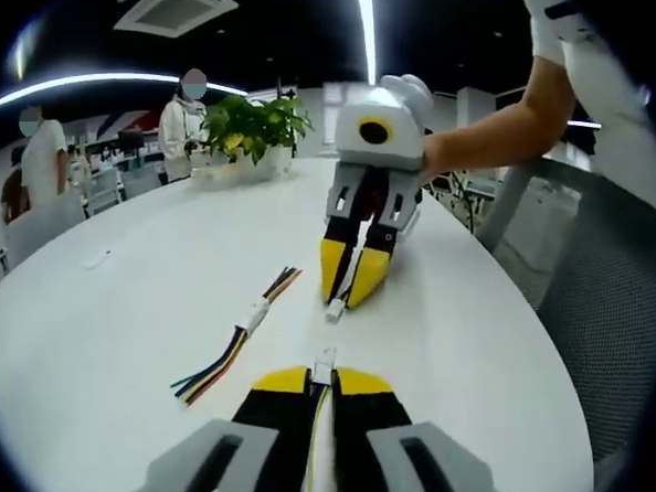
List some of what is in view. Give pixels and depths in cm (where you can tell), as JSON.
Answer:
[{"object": "potted plant", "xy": [251, 127], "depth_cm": 62.1}, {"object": "bench", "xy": [107, 317]}, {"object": "white connector", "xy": [325, 366], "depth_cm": 12.0}, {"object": "joined spare cable", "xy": [240, 339]}]

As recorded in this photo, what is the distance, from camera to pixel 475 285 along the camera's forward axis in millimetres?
208

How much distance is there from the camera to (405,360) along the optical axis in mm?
132

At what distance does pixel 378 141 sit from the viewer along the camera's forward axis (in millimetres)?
170

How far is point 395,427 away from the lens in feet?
0.171

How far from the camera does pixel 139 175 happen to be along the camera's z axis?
1.941 m

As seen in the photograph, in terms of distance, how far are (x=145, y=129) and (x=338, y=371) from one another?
250.09 inches

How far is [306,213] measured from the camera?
0.408 m

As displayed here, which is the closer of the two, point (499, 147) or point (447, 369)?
point (447, 369)

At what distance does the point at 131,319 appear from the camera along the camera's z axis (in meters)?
0.146

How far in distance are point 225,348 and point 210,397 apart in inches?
1.60

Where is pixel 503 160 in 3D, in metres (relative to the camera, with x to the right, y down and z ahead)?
(0.238, -0.121, 0.236)

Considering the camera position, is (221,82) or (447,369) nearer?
(447,369)

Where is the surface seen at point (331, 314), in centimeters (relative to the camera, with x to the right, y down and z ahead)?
(0.3, 5.0, 16.5)

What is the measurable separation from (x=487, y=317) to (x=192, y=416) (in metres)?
0.231

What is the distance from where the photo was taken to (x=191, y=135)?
121.1 cm

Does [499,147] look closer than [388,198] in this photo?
No

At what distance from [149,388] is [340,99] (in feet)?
20.428
